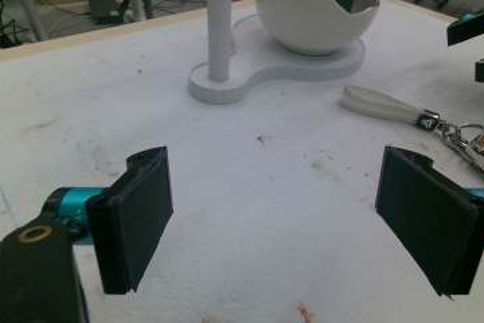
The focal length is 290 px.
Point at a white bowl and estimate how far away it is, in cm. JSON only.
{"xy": [315, 26], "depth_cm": 28.7}
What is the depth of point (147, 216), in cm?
8.4
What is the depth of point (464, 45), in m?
0.446
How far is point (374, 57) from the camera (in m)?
0.384
